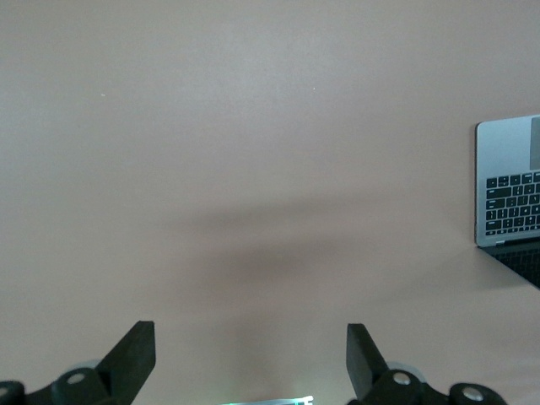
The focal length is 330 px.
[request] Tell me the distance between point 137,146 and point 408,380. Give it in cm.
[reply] 51.3 cm
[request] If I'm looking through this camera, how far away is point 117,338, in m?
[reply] 0.595 m
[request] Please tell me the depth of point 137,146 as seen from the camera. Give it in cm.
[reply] 51.9 cm
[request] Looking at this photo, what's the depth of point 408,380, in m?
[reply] 0.102 m
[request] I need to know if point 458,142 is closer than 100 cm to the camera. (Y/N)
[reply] Y
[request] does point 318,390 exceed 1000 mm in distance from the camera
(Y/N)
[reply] N
